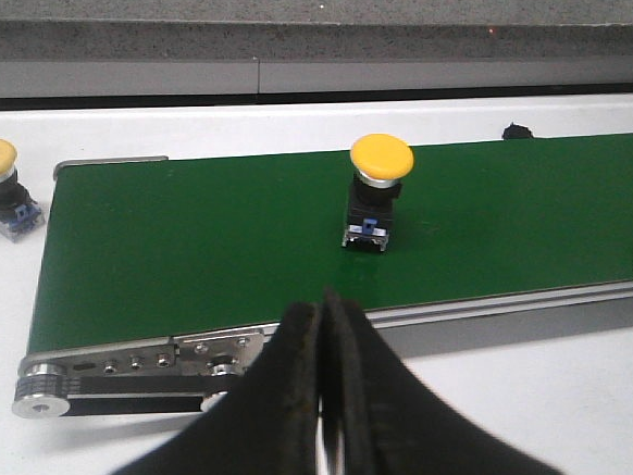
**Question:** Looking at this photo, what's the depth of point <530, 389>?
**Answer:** Estimated at 378 millimetres.

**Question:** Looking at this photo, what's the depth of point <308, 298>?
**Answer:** Estimated at 332 millimetres.

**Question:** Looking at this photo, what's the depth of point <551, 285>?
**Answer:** Estimated at 354 millimetres.

